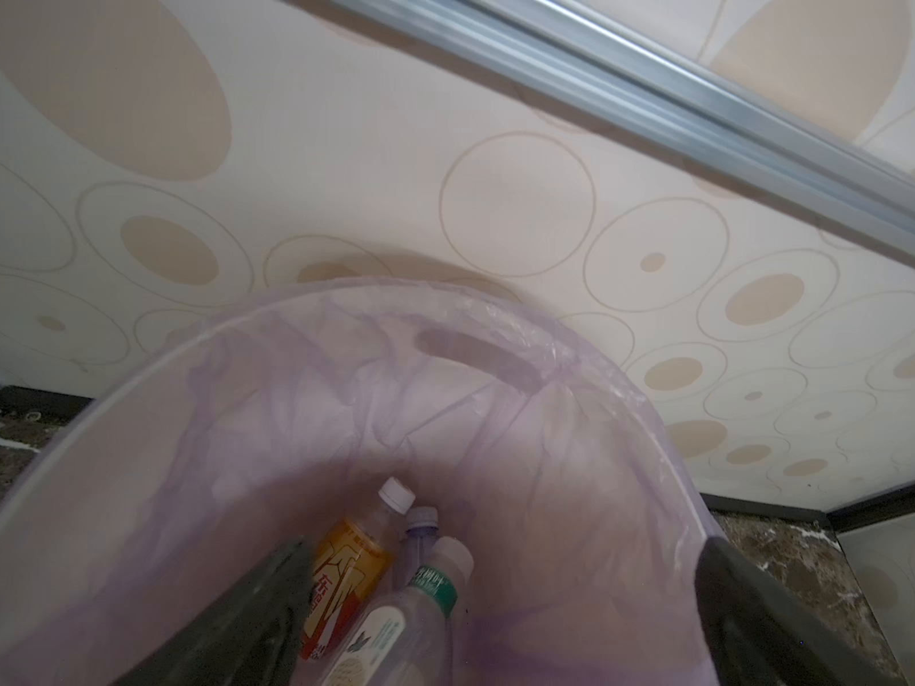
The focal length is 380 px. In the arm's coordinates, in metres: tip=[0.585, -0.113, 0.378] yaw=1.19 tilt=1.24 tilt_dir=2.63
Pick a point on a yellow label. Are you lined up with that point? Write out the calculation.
Yellow label: pixel (354, 561)
Going straight down, the gripper lands at: (384, 659)
Error right in the picture ~ -0.026 m
Error up in the picture ~ 0.069 m
Picture right, in the arm's axes = (cos(yaw), sin(yaw)) = (cos(1.19), sin(1.19)) = (0.372, 0.928)
Picture up, in the arm's axes = (-sin(yaw), cos(yaw)) = (-0.928, 0.372)
Move = error right * picture right + error up * picture up = -0.026 * (0.372, 0.928) + 0.069 * (-0.928, 0.372) = (-0.074, 0.002) m
Target = tip + move = (0.585, -0.113) + (-0.074, 0.002) = (0.511, -0.111) m
Length of the move = sqrt((-0.074)**2 + 0.002**2) = 0.074 m
Lined up (within 0.02 m)? 0.074 >= 0.02, so no
